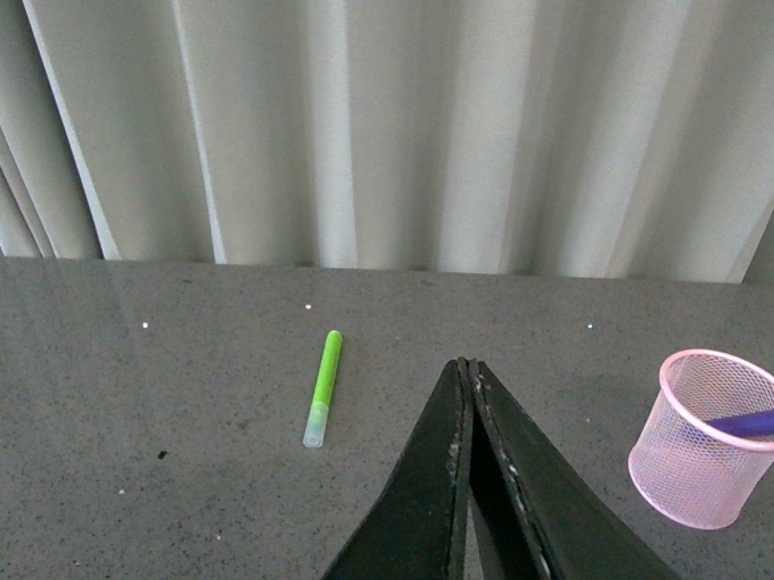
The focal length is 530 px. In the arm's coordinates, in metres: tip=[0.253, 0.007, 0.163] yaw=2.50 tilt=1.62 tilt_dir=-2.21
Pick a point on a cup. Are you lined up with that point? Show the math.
Cup: pixel (709, 441)
Where the gripper would land if lowered vertically: below the picture
Gap right in the picture ~ 0.183 m
Gap up in the picture ~ 0.161 m
Picture right, in the arm's axes = (cos(yaw), sin(yaw)) = (cos(2.50), sin(2.50)) = (-0.801, 0.598)
Picture up, in the arm's axes = (-sin(yaw), cos(yaw)) = (-0.598, -0.801)
Move = gap right * picture right + gap up * picture up = 0.183 * (-0.801, 0.598) + 0.161 * (-0.598, -0.801) = (-0.243, -0.020) m
Target = tip + move = (0.253, 0.007) + (-0.243, -0.020) = (0.010, -0.013) m
Distance to move = sqrt((-0.243)**2 + (-0.020)**2) = 0.244 m
Lined up (within 0.02 m)? 0.244 >= 0.02, so no
